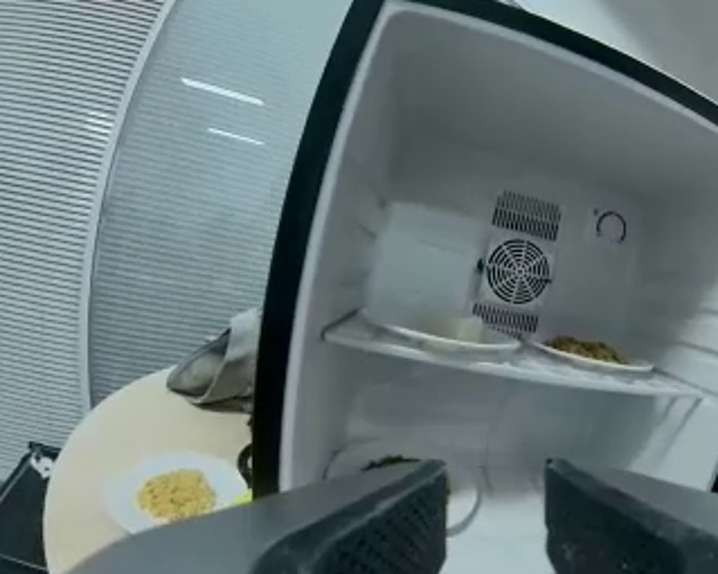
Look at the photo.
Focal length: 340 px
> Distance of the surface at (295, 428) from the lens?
about 9.0 in
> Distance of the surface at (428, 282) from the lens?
about 15.8 in
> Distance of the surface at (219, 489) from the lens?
about 13.9 in
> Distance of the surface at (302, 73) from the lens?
about 44.7 in
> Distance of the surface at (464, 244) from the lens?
about 15.4 in
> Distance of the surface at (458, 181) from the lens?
about 15.2 in
